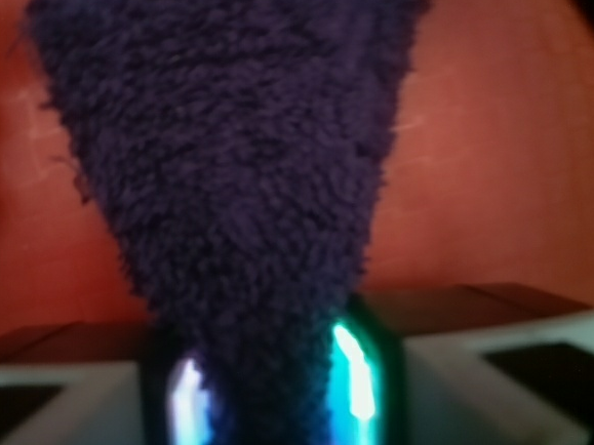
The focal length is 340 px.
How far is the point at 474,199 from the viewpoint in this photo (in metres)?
0.074

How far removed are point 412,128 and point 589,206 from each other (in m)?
0.048

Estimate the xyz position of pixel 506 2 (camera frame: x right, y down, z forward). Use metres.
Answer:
(0.047, -0.049, 0.072)

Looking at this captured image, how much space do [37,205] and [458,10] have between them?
97 mm

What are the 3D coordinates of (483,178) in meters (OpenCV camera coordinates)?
(0.040, -0.009, 0.074)

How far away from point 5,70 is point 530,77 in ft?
0.369

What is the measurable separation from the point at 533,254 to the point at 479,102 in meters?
0.036

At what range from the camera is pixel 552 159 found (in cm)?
7.6

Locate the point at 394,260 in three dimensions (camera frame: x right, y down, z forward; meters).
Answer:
(0.020, 0.008, 0.072)

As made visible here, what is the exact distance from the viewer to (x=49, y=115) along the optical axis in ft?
0.199

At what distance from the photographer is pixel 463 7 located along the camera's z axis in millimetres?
71

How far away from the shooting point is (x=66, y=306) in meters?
0.065

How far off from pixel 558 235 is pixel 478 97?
36 mm

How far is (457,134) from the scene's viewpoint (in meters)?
0.073

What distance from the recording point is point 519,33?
0.073m

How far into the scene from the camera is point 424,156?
7.2 centimetres

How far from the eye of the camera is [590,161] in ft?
0.252
